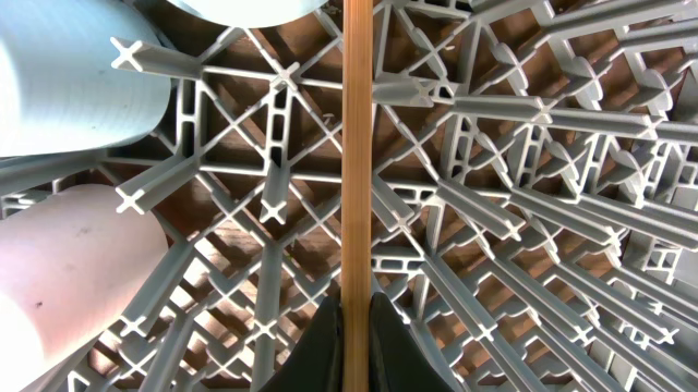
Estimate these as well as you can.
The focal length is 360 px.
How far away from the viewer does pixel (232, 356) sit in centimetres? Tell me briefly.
Approximately 23.3 centimetres.

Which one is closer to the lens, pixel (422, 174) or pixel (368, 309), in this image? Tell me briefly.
Pixel (368, 309).

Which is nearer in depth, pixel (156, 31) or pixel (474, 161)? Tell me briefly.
Pixel (156, 31), I think.

